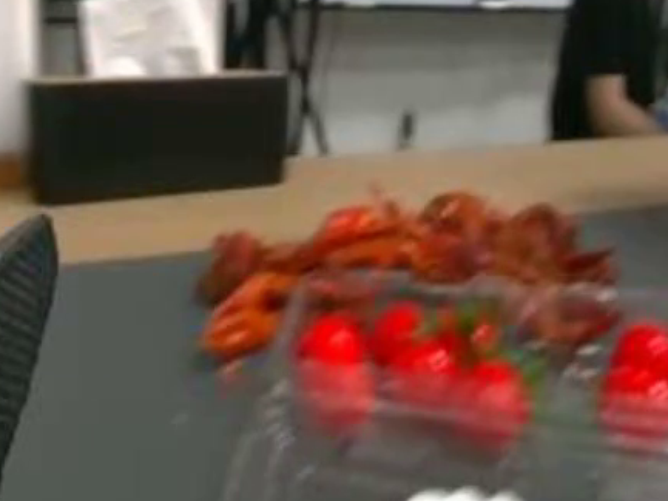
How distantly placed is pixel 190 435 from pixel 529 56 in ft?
10.142

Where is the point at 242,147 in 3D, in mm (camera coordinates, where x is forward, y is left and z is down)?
(655, 81, -69)

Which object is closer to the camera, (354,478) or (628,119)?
(354,478)

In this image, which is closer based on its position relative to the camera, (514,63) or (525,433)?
(525,433)

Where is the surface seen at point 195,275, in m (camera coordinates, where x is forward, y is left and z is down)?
(0.463, 0.086, 0.011)

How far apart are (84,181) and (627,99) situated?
1719mm

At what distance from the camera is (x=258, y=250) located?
437 mm

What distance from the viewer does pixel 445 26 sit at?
302.1 centimetres

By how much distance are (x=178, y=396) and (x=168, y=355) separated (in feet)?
0.127

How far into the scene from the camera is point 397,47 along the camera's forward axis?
2970 millimetres

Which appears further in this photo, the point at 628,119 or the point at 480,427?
the point at 628,119

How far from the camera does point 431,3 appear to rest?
2.802 meters

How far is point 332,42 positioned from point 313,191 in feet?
7.467

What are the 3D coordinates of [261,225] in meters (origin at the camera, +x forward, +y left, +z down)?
(0.566, 0.055, -0.015)

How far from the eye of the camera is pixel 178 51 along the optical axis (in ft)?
2.150

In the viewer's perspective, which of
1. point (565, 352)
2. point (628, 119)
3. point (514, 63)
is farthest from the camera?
point (514, 63)

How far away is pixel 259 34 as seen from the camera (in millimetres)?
2005

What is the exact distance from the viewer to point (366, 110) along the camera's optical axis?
2986 mm

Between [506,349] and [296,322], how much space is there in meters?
0.096

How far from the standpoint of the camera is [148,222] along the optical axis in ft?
1.855

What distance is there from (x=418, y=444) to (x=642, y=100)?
1.930 m

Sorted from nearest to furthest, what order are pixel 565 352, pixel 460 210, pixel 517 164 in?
pixel 565 352
pixel 460 210
pixel 517 164

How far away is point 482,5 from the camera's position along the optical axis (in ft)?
9.453
